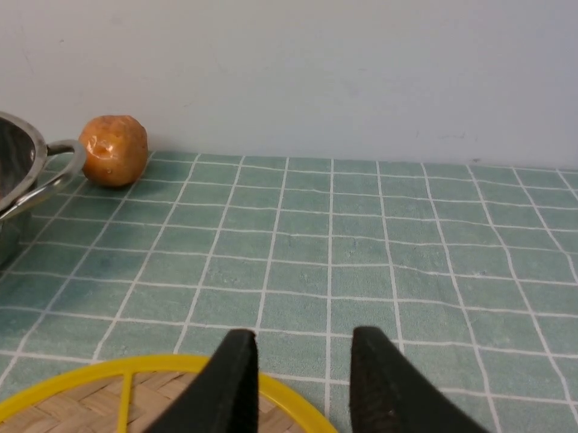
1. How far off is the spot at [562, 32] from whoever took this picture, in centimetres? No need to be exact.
That's 47 centimetres.
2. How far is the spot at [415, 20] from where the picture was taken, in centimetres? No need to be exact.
Roughly 48 centimetres from the viewpoint.
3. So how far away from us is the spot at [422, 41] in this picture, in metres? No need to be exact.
I'd say 0.49 metres.
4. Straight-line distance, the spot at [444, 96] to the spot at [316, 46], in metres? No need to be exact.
Somewhere around 0.13 metres.
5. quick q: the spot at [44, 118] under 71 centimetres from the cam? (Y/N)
Y
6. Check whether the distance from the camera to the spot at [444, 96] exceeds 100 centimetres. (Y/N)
N
